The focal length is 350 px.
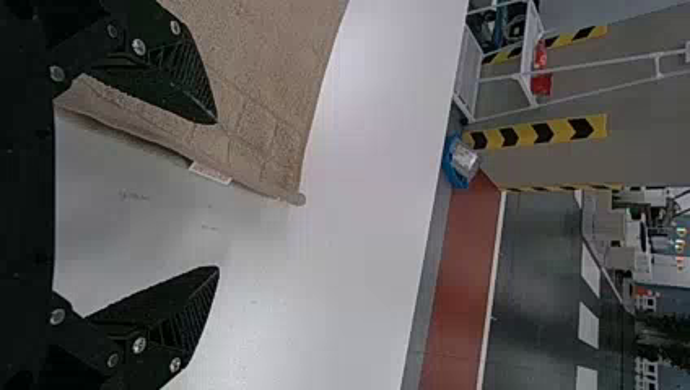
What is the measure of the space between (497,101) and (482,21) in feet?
2.456

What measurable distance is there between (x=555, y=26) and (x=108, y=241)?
8.897 ft

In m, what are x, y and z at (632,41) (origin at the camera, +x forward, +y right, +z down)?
(1.904, 1.533, -0.829)

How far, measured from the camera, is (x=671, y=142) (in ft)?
5.933

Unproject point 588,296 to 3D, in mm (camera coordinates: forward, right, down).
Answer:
(6064, 4121, 1788)

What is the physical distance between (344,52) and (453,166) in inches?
74.63

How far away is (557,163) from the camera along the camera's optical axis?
227.3 cm

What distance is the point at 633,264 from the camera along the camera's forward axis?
691.0 cm

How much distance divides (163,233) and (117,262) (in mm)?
29

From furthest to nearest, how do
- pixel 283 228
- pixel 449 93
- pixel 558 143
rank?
pixel 558 143, pixel 449 93, pixel 283 228

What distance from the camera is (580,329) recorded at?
5448 mm

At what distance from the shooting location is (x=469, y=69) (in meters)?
2.309

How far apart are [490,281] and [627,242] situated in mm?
6033

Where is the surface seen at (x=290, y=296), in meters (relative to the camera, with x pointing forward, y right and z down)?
(0.288, -0.049, 0.084)

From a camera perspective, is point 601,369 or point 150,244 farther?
point 601,369

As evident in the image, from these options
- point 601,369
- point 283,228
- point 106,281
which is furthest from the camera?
point 601,369

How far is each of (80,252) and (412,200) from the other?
1.045ft

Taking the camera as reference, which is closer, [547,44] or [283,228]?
[283,228]

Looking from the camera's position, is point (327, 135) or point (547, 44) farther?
point (547, 44)

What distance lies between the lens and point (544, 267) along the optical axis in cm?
399.7

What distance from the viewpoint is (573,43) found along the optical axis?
6.946 ft

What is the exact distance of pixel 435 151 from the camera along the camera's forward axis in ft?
1.509

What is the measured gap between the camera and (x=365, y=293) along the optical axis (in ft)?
1.156
